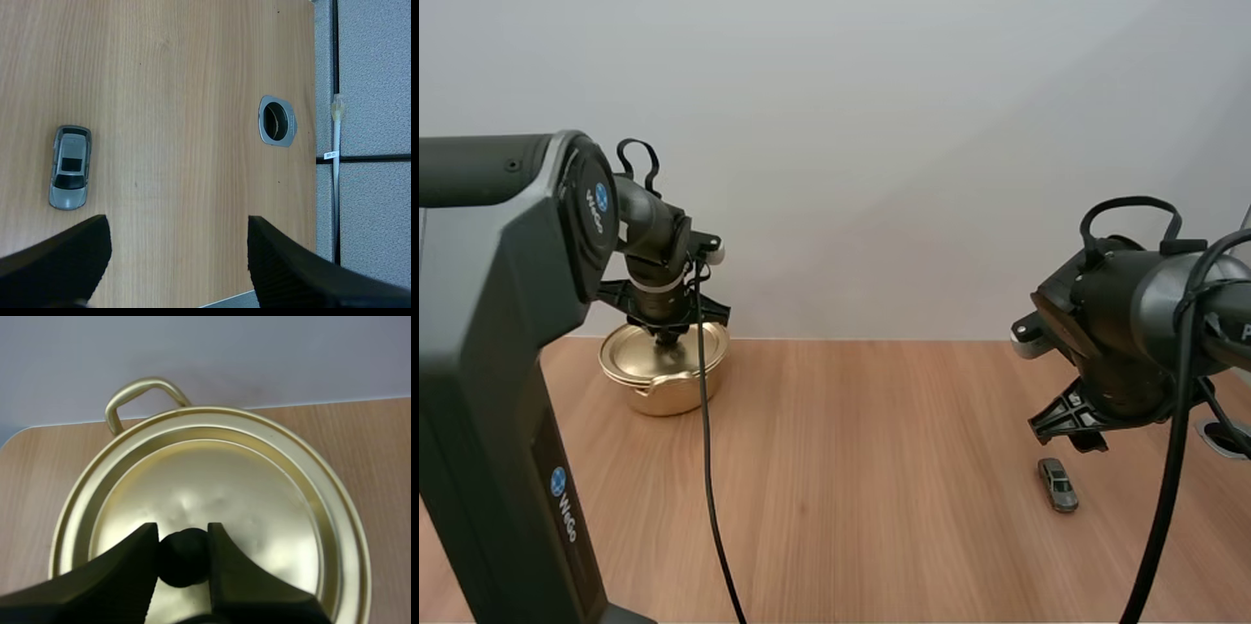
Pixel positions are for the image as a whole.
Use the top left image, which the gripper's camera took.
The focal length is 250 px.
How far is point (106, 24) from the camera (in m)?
0.23
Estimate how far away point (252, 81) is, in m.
0.34
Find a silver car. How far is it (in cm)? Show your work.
Position in the image: (69, 165)
Edges: (66, 209), (74, 126)
Apparent size = √((74 − 66)² + (209 − 126)²) = 83 px
Real size ≈ 6.6 cm
Distance = focal length × real size / apparent size = 250 × 6.6 / 83 = 19.9 cm
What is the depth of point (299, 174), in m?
0.40
